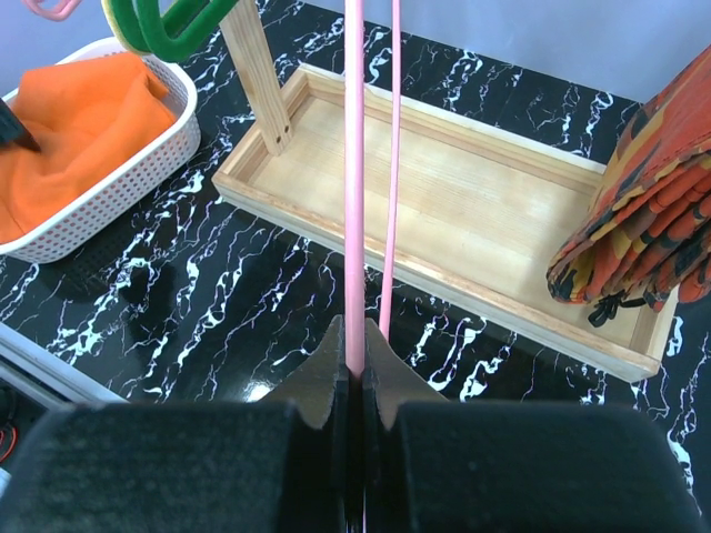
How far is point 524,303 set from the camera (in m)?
0.522

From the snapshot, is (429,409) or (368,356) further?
(368,356)

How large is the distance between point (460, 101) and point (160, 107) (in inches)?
17.03

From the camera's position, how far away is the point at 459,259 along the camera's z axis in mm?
552

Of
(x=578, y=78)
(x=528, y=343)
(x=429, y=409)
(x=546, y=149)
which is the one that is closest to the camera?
(x=429, y=409)

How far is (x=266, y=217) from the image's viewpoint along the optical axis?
23.37 inches

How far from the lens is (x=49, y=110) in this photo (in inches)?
23.45

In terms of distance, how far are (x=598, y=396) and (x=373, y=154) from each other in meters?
0.420

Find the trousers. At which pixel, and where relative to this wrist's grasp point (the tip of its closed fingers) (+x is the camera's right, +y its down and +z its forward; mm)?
(66, 122), offset (-408, -227, 451)

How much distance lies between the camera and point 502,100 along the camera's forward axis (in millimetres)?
661

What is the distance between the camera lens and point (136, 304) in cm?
56.2

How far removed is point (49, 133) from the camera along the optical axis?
58.7 centimetres

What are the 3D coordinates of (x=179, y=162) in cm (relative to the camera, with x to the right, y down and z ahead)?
(-25.9, -15.6, 62.2)

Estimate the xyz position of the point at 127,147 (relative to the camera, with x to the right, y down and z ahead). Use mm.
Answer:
(-299, -160, 555)

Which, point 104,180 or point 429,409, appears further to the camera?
point 104,180

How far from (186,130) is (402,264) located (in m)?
0.349

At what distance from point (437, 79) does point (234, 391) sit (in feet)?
1.804

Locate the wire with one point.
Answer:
(353, 166)

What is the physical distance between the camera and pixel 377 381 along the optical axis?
0.291 feet
